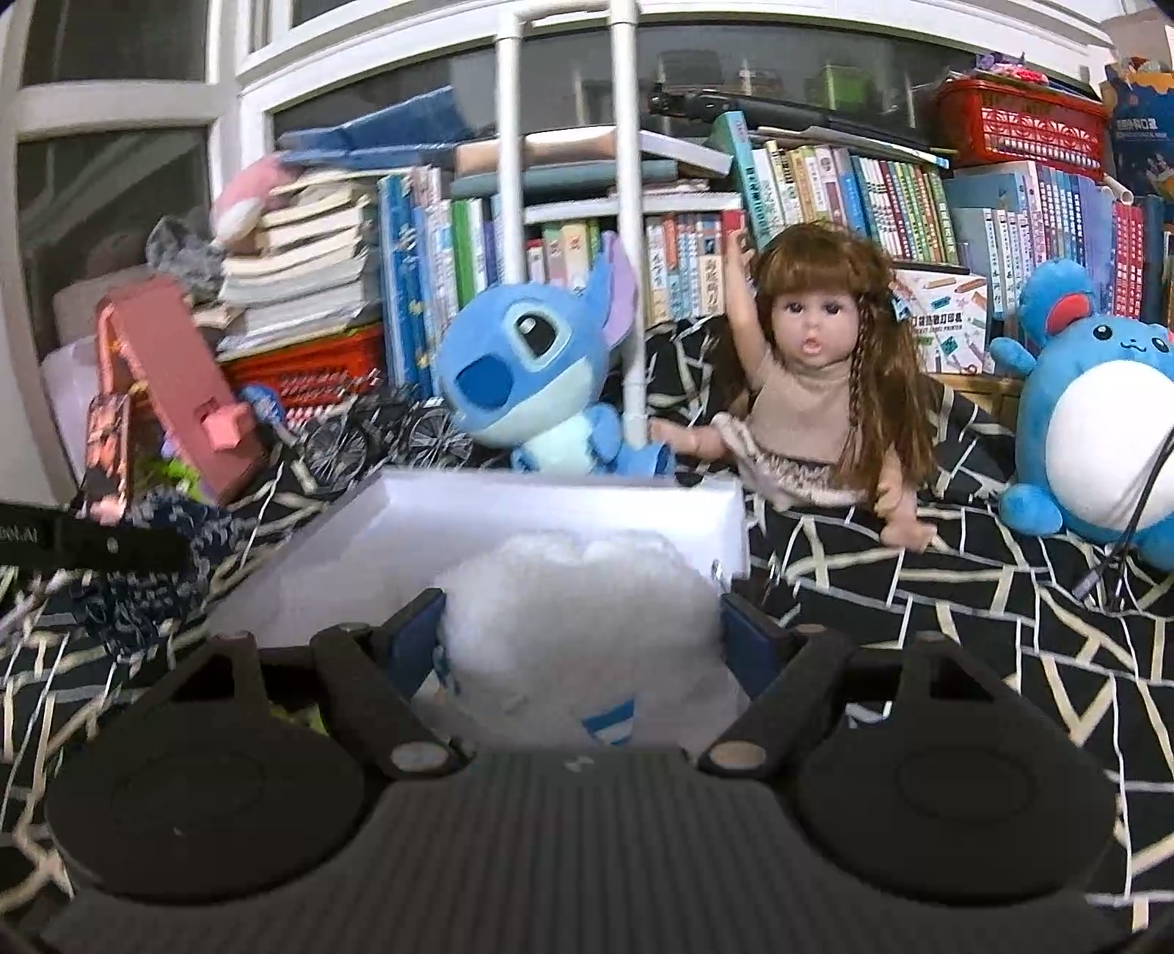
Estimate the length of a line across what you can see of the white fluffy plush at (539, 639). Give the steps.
True size ≈ 7.5 cm
Endpoints: (439, 637), (720, 644)
Apparent size = sqrt((720 - 439)^2 + (644 - 637)^2) = 281 px
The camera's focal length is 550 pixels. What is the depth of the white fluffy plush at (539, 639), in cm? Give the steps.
Depth = focal length * true size / apparent size = 550 * 7.5 / 281 = 14.7 cm
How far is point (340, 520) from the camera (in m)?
0.403
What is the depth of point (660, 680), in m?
0.136
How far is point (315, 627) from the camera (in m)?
0.258
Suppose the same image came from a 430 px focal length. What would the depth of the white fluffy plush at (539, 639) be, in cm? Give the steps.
Depth = focal length * true size / apparent size = 430 * 7.5 / 281 = 11.5 cm
